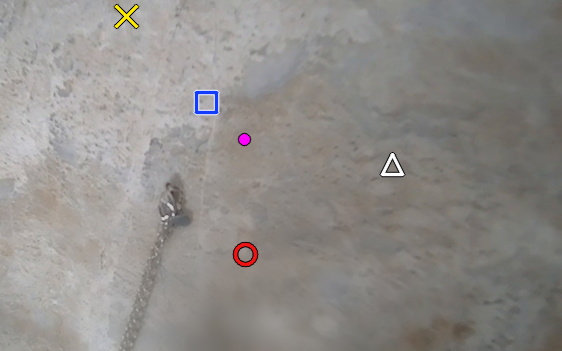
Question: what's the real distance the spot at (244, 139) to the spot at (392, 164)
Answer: 3.5 cm

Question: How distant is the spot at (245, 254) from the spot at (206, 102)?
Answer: 3.8 cm

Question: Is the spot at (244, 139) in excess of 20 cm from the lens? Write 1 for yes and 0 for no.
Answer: 0

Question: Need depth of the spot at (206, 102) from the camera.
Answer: 11.8 cm

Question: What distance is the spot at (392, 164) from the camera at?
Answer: 10.9 cm

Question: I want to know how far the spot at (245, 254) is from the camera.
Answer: 11.4 cm

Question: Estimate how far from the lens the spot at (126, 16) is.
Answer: 12.3 cm

